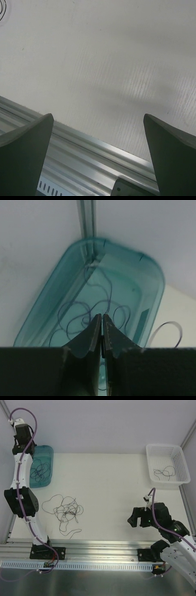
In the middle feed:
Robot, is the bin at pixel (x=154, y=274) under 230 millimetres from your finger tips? no
